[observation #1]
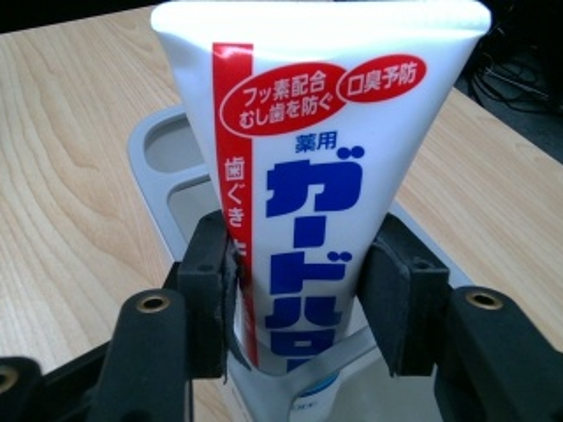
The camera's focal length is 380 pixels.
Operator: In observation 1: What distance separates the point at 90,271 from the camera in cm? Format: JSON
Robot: {"answer_cm": 22.9}
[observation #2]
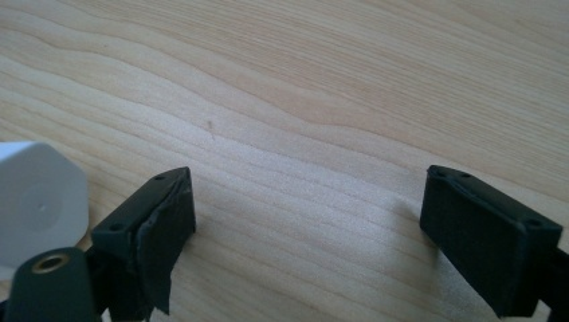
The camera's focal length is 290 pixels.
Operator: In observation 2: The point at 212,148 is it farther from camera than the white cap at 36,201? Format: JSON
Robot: {"answer": true}
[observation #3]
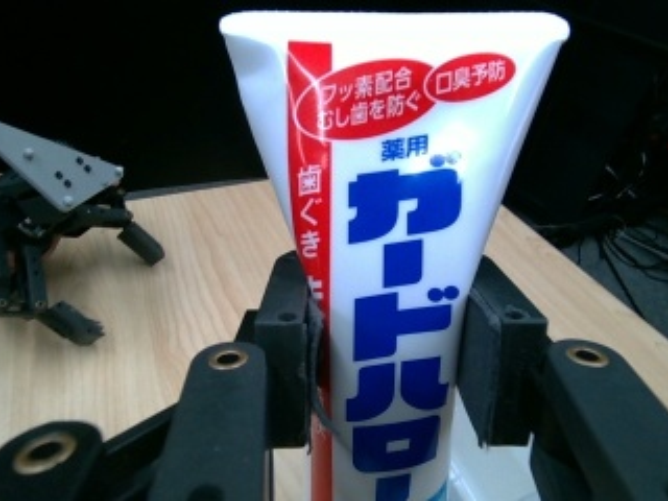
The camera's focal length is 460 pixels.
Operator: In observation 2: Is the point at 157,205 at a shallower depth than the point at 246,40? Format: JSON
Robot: {"answer": true}
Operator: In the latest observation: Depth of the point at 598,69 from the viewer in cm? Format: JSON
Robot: {"answer_cm": 148.1}
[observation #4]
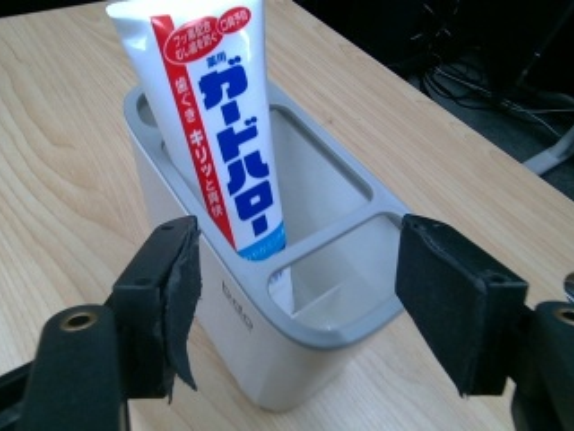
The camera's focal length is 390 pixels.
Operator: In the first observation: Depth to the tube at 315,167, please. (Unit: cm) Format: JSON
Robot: {"answer_cm": 6.9}
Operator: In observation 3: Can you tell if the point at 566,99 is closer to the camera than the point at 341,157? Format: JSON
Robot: {"answer": false}
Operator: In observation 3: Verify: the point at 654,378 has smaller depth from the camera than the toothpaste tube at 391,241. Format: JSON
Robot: {"answer": false}
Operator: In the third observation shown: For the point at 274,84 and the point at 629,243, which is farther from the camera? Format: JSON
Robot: {"answer": "point at 629,243"}
